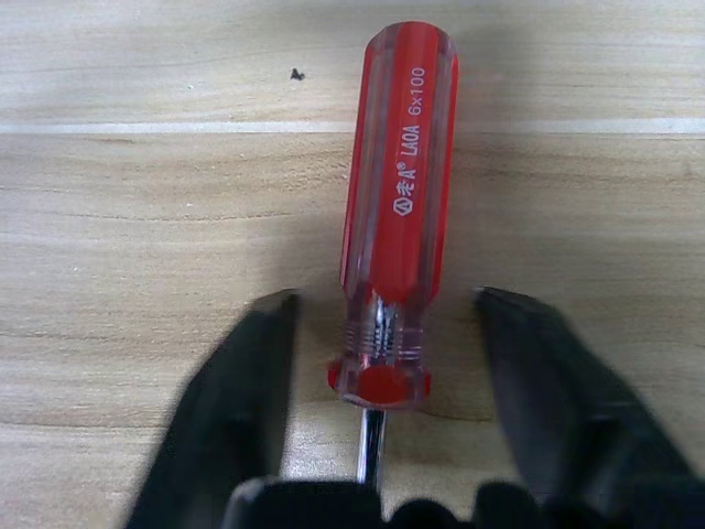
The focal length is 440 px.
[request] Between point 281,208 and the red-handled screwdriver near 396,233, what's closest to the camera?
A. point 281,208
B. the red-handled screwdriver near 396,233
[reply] B
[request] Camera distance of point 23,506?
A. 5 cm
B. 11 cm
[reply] B
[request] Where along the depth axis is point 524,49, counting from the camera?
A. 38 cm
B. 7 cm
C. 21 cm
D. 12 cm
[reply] D
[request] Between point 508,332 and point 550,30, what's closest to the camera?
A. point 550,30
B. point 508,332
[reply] B
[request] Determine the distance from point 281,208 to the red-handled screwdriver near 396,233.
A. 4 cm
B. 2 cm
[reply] A
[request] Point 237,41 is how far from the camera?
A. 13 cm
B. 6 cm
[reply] A
